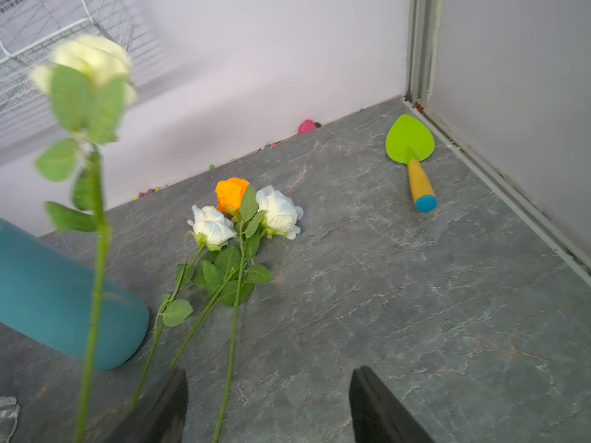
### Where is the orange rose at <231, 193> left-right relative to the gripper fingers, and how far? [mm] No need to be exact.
58 left

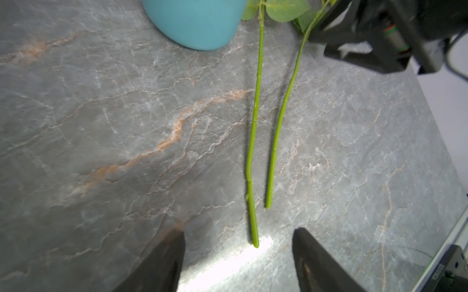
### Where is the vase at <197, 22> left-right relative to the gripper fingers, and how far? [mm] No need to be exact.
34 left

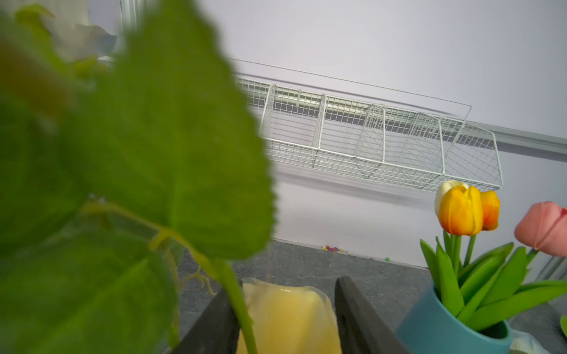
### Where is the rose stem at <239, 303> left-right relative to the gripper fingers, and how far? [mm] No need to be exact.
19 left

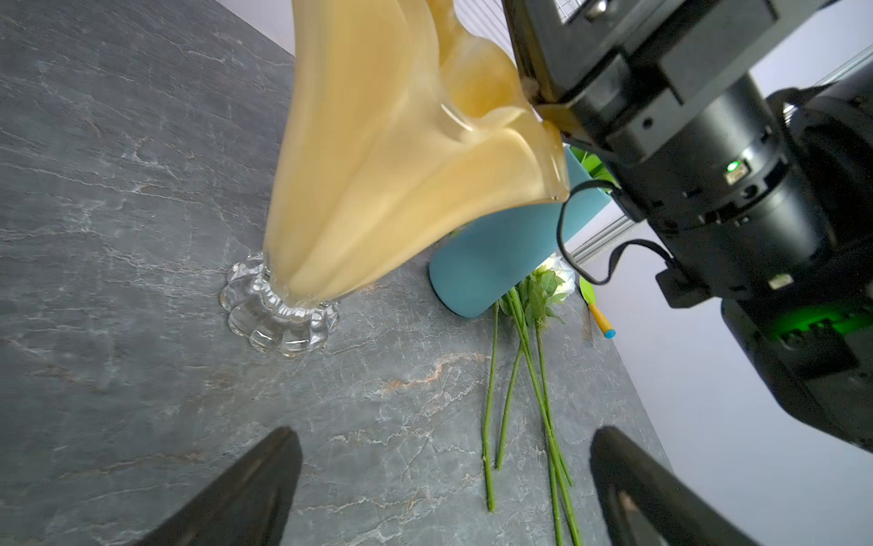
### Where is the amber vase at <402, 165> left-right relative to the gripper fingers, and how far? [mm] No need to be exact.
14 left

